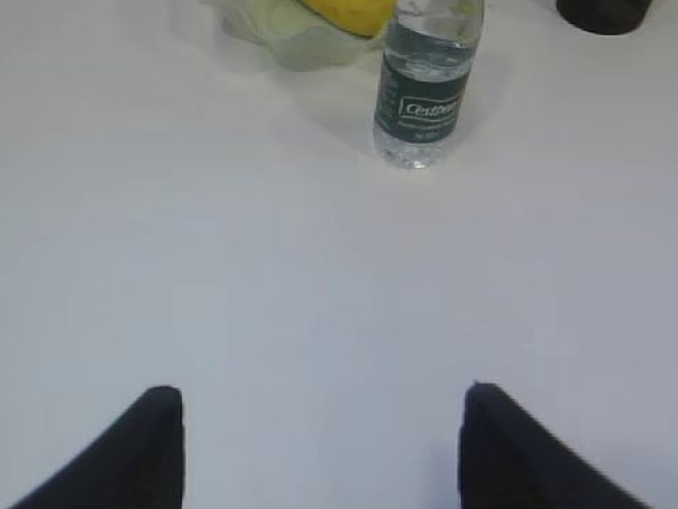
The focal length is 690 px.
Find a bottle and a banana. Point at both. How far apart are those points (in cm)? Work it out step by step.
Bottle: pixel (432, 34), depth ≈ 42.6 cm
Banana: pixel (354, 6), depth ≈ 58.9 cm
Gap across the image ≈ 8.3 cm
Depth gap = 58.9 - 42.6 = 16.3 cm
Distance = √(gap across the image² + depth gap²) = √(8.3² + 16.3²) = 18.3 cm
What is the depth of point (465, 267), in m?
0.458
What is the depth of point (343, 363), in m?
0.414
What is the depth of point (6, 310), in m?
0.432
